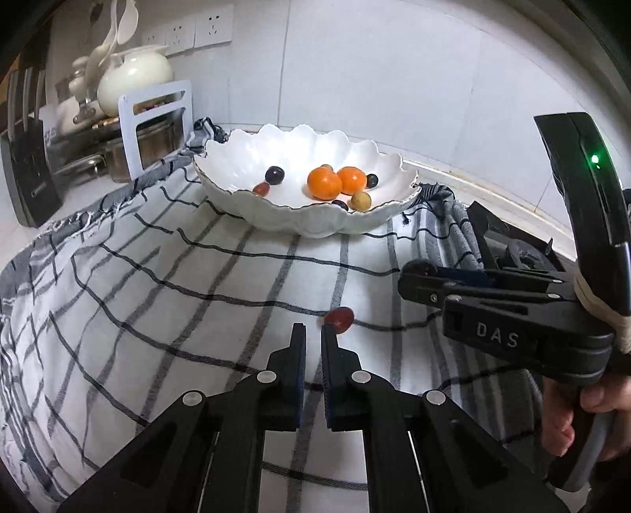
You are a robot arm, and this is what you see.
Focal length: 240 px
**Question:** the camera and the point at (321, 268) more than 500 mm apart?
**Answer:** no

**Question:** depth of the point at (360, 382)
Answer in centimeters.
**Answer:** around 7.7 cm

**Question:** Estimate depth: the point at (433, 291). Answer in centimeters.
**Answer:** around 13.4 cm

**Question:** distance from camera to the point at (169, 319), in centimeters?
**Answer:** around 17.2 cm

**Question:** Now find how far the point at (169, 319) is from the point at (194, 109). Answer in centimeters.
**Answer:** around 46.6 cm

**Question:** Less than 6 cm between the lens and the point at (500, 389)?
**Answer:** no

